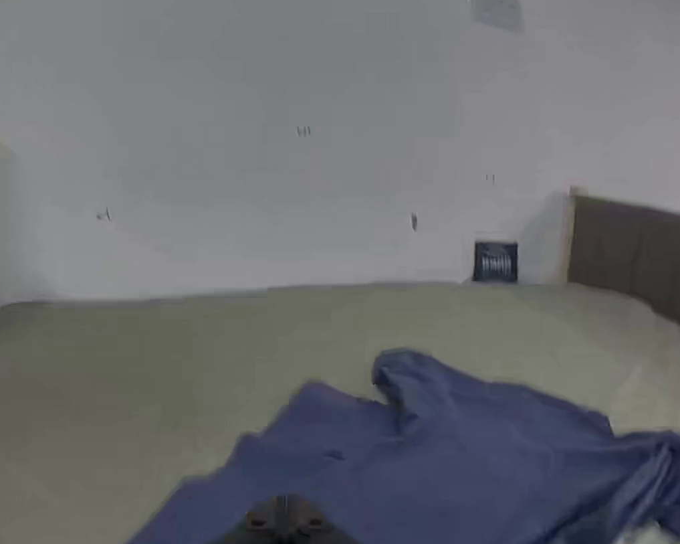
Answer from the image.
Prompt: Measure the straight-line distance from pixel (518,383) to pixel (417,246). Answer in metres. No need to be exact.
Response: 0.74 meters

Prompt: Measure the straight-line distance from pixel (164,154) to pixel (368,330). Answer in metres. No need to be exact.
Response: 0.80 meters

Prompt: Measure the straight-line distance from pixel (448,413) to pixel (437,364). Answer in metres. No need to be exact.
Response: 0.12 meters

Prompt: How far back from pixel (518,383) is pixel (325,201) along the optical axis (metres)? No need to be exact.
Response: 0.62 meters

Prompt: What depth does the camera see pixel (368,330) at (metres)? No need to be exact.
Response: 0.75 meters

Prompt: How far off is pixel (448,413) from whoever took this picture (metres)? No need to be exact.
Response: 0.42 meters

Prompt: What's the depth to pixel (437,364) (metres)? No need to be exact.
Response: 0.54 meters

